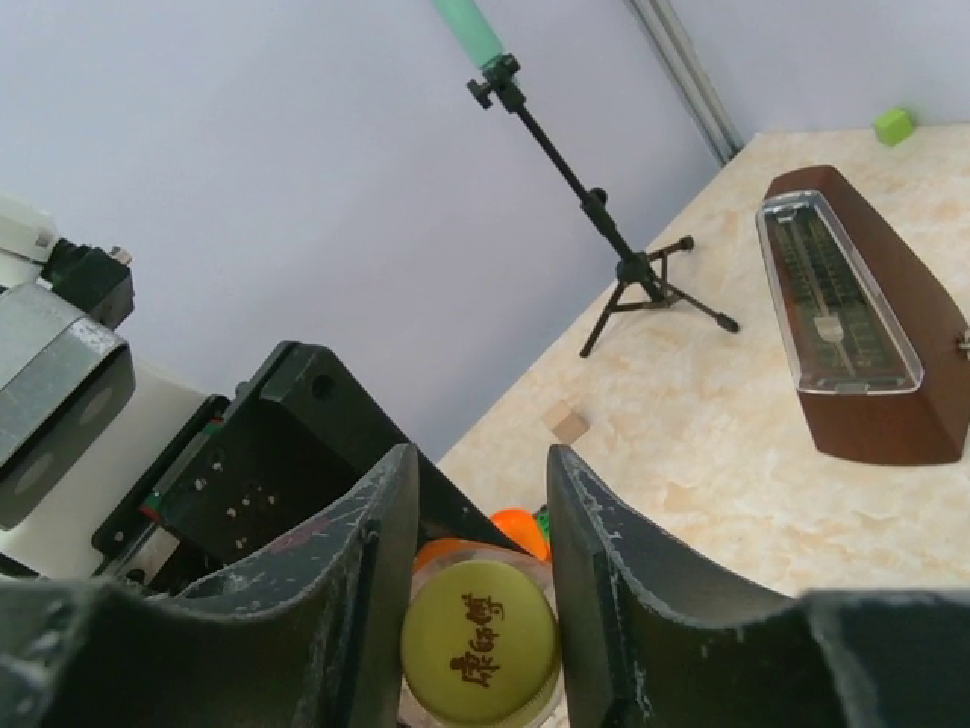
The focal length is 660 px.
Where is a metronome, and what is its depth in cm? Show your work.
Position in the image: (878, 337)
Edges: (784, 338), (949, 297)
Apparent size = sqrt((949 - 784)^2 + (338 - 297)^2) = 170 px
Physical size: about 10.7 cm
Distance = focal length * physical size / apparent size = 660 * 10.7 / 170 = 41.5 cm
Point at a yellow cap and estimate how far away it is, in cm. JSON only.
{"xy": [481, 633], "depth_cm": 11.3}
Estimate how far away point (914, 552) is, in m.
0.393
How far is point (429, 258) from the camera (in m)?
0.793
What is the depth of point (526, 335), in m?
0.871
